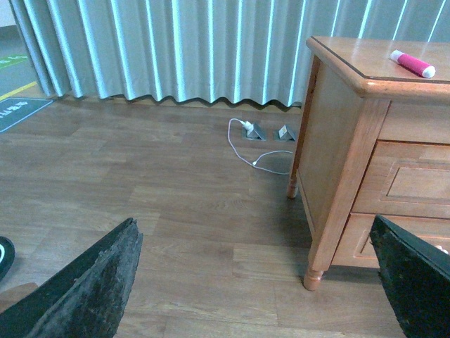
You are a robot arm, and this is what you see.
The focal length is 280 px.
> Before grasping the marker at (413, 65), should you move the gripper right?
yes
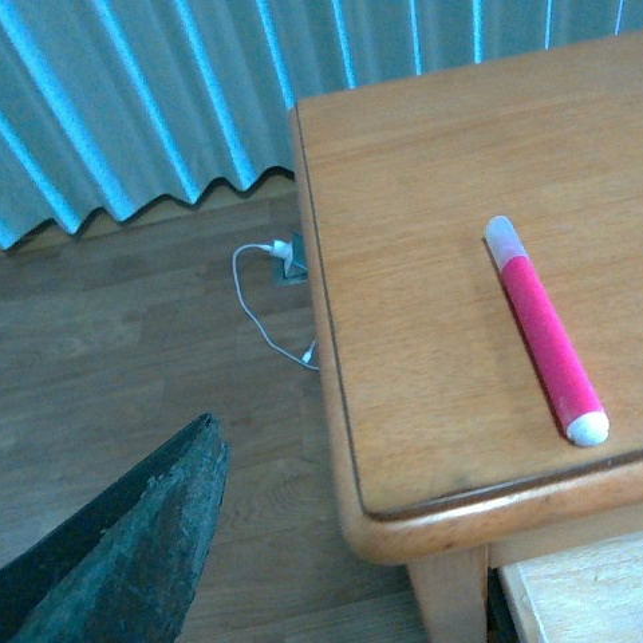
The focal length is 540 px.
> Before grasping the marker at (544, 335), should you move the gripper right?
yes
